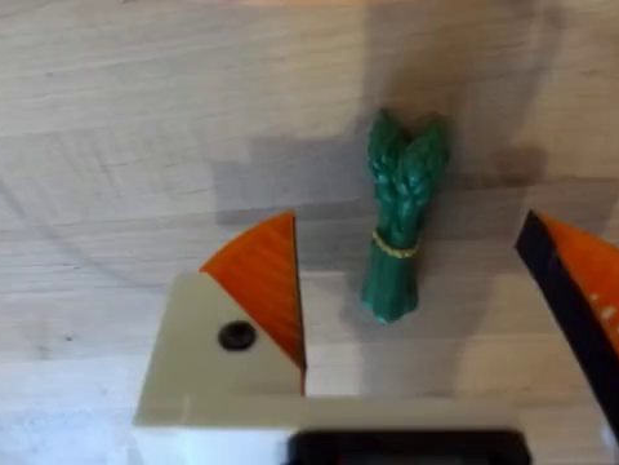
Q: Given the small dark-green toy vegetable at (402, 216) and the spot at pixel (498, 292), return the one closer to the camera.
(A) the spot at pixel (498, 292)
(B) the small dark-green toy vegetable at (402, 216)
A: B
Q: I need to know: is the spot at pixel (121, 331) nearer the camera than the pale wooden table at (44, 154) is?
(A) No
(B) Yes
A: A
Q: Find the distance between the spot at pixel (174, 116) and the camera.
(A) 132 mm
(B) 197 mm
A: B
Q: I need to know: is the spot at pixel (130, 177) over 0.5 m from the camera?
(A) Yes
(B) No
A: B
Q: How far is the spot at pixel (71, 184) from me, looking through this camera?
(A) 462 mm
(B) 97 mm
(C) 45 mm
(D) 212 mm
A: D
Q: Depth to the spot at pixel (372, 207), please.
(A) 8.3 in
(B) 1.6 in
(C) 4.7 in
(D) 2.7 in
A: A
